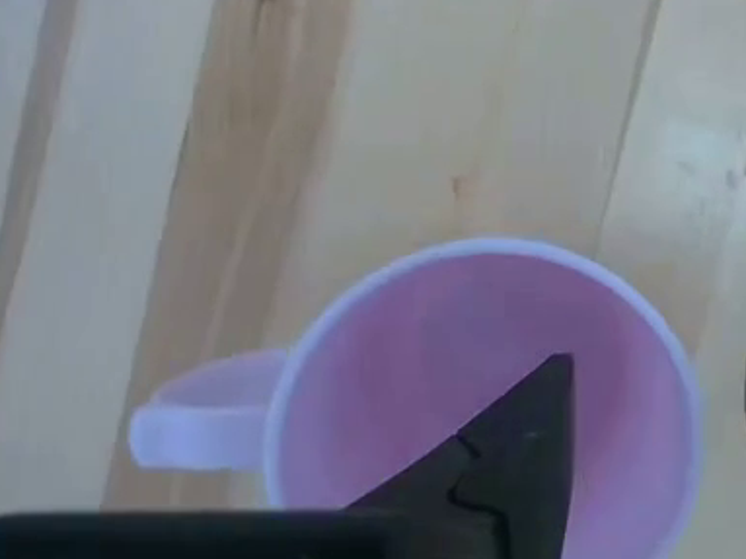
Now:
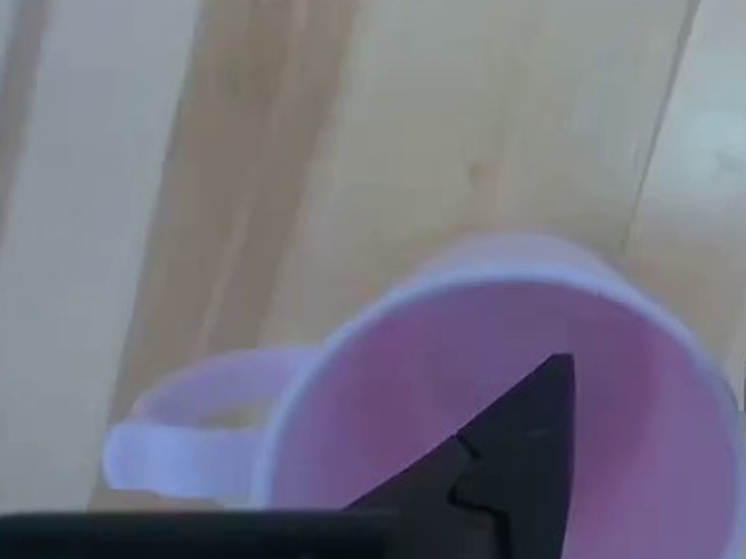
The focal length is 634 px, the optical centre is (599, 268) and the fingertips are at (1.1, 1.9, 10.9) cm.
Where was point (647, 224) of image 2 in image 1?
[617, 229]
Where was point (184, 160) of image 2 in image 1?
[190, 183]
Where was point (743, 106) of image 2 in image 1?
[700, 117]
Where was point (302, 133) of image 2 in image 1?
[299, 152]
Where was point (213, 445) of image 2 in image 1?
[227, 420]
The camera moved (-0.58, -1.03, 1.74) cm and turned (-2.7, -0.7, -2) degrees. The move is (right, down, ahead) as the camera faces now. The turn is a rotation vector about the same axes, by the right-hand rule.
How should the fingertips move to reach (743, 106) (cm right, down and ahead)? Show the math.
Match in image 1: (700, 117)
Lens distortion: small
With the camera's turn undone = (700, 117) rotated by (2.7, 0.7, 2) degrees = (715, 89)
Disparity in x = 715 - 743 = -28 px
Pixels from centre = 715 - 599 = 116 px
Depth = (focal length × move right - pixels from centre × move ahead) / disparity = (634 × (-0.58) - 116 × 1.74) / (-28) = (-367.72 - 201.84) / (-28) = -569.56 / (-28) = 20.3 cm
Right of the camera = (x - centre x) × depth / focal length = (743 - 599) × 20.3 / 634 = 4.6 cm
Down from the camera = (y - centre y) × depth / focal length = (106 - 268) × 20.3 / 634 = -5.2 cm
From the fingertips = (right, down, depth) - fingertips = (4.6, -5.2, 20.3) - (1.1, 1.9, 10.9) = (3.5, -7.1, 9.4) cm
Between the fingers? no
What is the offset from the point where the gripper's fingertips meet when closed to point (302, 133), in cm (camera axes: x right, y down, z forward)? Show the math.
Match in image 1: (299, 152)
Lens distortion: small
With the camera's turn undone = (299, 152) rotated by (2.7, 0.7, 2) degrees = (310, 111)
Disparity in y = 111 - 133 = -22 px
Pixels from centre = 111 - 268 = -157 px
Depth = (focal length × move down - pixels from centre × move ahead) / disparity = (634 × (-1.03) - (-157) × 1.74) / (-22) = (-653.02 - (-273.18)) / (-22) = -379.84 / (-22) = 17.3 cm
Right of the camera = (x - centre x) × depth / focal length = (302 - 599) × 17.3 / 634 = -8.1 cm
Down from the camera = (y - centre y) × depth / focal length = (133 - 268) × 17.3 / 634 = -3.7 cm
From the fingertips = (right, down, depth) - fingertips = (-8.1, -3.7, 17.3) - (1.1, 1.9, 10.9) = (-9.2, -5.6, 6.4) cm
Between the fingers? no
